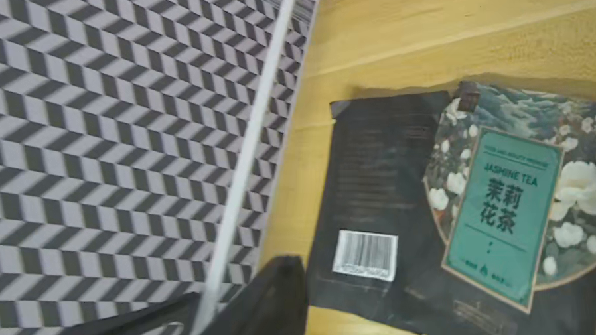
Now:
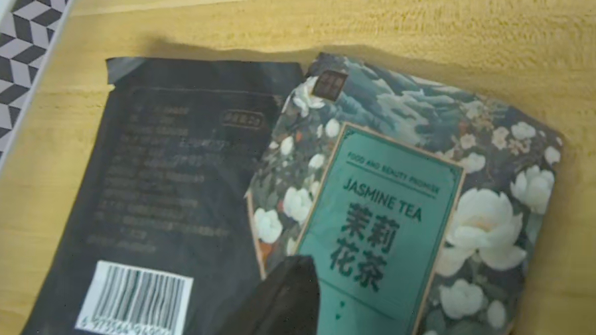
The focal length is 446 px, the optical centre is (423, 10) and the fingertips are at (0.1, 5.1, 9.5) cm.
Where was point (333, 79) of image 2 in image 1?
[470, 98]
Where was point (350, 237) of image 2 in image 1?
[491, 201]
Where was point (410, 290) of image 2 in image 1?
[533, 231]
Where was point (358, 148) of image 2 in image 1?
[491, 142]
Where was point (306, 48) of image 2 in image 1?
[451, 80]
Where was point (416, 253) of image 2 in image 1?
[535, 207]
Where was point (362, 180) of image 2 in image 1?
[495, 163]
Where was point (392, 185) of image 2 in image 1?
[515, 164]
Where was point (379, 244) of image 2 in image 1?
[511, 203]
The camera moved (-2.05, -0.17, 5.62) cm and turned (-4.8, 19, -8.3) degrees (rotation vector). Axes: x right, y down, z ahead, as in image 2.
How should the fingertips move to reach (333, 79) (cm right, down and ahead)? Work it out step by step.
In image 1: (470, 98)
Lens distortion: small
Without the rotation = (470, 98) rotated by (4.8, -19, 8.3) degrees = (310, 56)
Disparity in x = 310 - 333 = -23 px
Pixels from centre = 310 - 423 = -113 px
Depth = (focal length · move right - pixels from centre · move ahead) / disparity = (446 · (-2.05) - (-113) · 5.62) / (-23) = (-914.3 - (-635.06)) / (-23) = -279.24 / (-23) = 12.1 cm
Right of the camera = (x - centre x) · depth / focal length = (333 - 423) · 12.1 / 446 = -2.4 cm
Down from the camera = (y - centre y) · depth / focal length = (79 - 10) · 12.1 / 446 = 1.9 cm
From the fingertips = (right, down, depth) - fingertips = (-2.4, 1.9, 12.1) - (0.1, 5.1, 9.5) = (-2.5, -3.2, 2.6) cm
Between the fingers? no
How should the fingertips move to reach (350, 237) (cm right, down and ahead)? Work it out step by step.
In image 1: (491, 201)
Lens distortion: small
Without the rotation = (491, 201) rotated by (4.8, -19, 8.3) degrees = (317, 157)
Disparity in y = 157 - 237 = -80 px
Pixels from centre = 157 - 10 = 147 px
Depth = (focal length · move down - pixels from centre · move ahead) / disparity = (446 · (-0.17) - 147 · 5.62) / (-80) = (-75.82 - 826.14) / (-80) = -901.96 / (-80) = 11.3 cm
Right of the camera ≈ -1.9 cm
Down from the camera ≈ 5.4 cm
From the fingertips = (right, down, depth) - fingertips = (-1.9, 5.4, 11.3) - (0.1, 5.1, 9.5) = (-2.0, 0.3, 1.8) cm
Between the fingers? maybe
